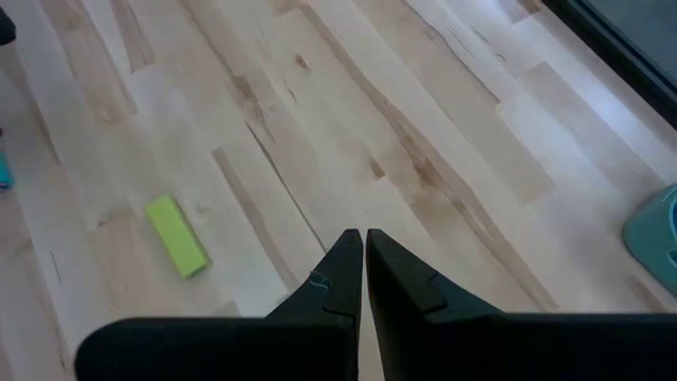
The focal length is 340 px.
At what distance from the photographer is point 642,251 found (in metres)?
0.284

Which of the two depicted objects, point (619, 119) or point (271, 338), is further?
point (619, 119)

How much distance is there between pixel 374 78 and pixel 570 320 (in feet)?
1.154

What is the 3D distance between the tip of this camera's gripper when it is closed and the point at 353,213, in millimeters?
208

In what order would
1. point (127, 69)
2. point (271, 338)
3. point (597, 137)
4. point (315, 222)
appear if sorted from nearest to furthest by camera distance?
1. point (271, 338)
2. point (315, 222)
3. point (597, 137)
4. point (127, 69)

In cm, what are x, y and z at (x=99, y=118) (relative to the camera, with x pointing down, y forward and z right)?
(-7.3, 35.1, -24.3)

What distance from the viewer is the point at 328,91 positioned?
358 mm

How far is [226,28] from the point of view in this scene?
0.385 metres

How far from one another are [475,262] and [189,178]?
0.275 meters

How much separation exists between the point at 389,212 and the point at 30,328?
0.324 metres

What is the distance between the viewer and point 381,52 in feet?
1.224

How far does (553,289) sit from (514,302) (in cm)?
3.7

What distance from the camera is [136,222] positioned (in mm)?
316

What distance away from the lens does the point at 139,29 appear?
15.20 inches

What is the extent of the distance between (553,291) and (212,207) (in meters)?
0.313

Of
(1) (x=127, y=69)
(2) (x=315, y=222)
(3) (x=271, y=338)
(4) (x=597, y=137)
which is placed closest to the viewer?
(3) (x=271, y=338)

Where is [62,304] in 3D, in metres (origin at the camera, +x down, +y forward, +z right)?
(0.100, 0.294, -0.236)

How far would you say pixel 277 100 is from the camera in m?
0.356

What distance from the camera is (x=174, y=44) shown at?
0.379 m

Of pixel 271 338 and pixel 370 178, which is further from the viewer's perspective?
pixel 370 178

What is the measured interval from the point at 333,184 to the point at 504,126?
181mm

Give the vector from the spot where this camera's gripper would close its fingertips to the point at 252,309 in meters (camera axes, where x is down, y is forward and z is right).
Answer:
(0.084, 0.183, -0.082)

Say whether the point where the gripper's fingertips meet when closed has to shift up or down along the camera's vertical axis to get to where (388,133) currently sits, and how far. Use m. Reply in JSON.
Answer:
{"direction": "up", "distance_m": 0.073}

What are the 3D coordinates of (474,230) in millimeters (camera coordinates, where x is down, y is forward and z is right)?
(38, 312, 125)

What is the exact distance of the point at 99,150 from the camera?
1.113ft

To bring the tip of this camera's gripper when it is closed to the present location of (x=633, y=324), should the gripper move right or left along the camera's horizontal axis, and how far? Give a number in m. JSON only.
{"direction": "right", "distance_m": 0.021}

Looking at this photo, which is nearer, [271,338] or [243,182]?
[271,338]
